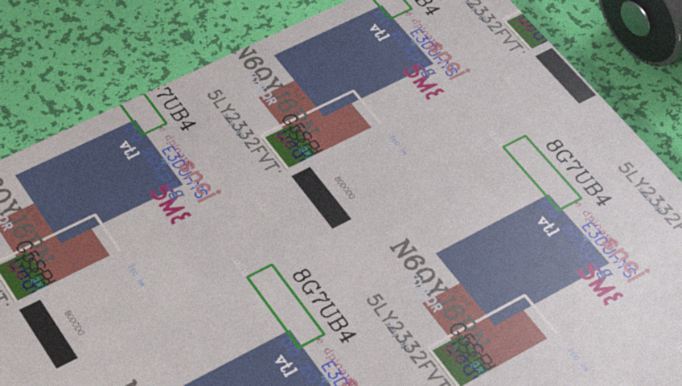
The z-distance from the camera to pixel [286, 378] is 46.3 centimetres.
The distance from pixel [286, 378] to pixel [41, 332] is 6.4 centimetres.
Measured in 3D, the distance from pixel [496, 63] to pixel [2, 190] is 14.4 centimetres.
